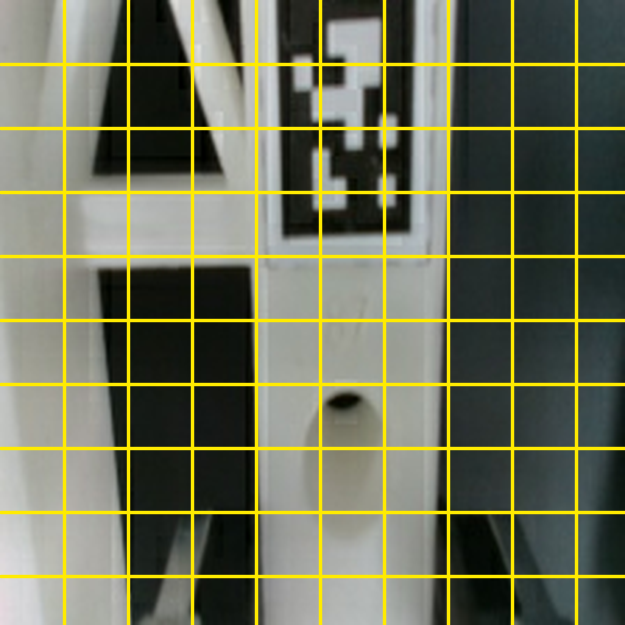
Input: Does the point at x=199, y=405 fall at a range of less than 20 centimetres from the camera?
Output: Yes.
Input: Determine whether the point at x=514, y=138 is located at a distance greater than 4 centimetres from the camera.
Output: Yes.
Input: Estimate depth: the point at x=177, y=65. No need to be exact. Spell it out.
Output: Nine centimetres.
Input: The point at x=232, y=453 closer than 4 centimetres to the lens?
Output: No.
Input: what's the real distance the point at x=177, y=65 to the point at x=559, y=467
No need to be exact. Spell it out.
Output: Ten centimetres.
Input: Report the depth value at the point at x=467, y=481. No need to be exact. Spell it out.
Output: Eleven centimetres.
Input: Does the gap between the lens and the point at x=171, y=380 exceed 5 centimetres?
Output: Yes.
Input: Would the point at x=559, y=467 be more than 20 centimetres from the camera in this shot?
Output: No.
